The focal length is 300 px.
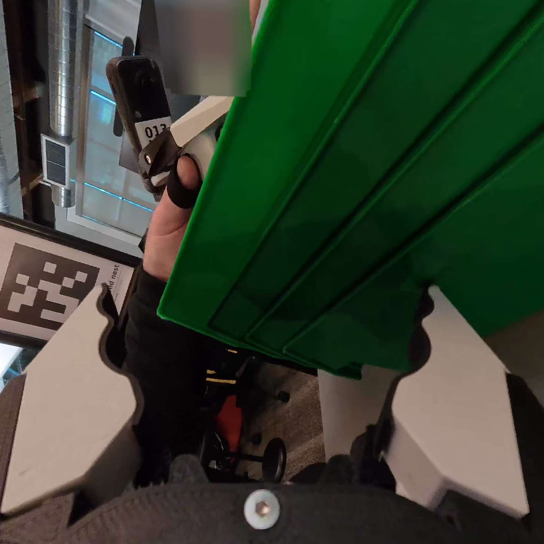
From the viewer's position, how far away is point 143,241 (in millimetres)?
2496

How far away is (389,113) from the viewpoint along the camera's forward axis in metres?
0.090

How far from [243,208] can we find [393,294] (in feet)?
0.261

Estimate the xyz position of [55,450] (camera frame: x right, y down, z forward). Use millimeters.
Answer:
(-44, 37, 57)

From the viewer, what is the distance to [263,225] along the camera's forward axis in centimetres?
11.6

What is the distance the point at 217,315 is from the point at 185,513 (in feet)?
0.355

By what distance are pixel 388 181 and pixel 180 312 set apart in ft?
0.354

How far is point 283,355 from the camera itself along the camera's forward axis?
17.9 cm

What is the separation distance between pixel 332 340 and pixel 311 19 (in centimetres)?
13.5

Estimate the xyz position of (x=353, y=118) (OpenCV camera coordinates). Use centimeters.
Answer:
(2.3, -4.3, 9.1)

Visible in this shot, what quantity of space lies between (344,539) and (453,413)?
0.041 m

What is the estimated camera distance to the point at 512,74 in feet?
0.272

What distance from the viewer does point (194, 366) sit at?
1.289 ft

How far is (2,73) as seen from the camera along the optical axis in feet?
8.937

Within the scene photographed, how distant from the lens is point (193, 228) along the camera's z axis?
0.118m

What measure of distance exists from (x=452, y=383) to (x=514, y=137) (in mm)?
73

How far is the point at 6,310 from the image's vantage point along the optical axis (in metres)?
0.575

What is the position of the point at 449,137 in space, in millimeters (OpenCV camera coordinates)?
(52, -39, 93)
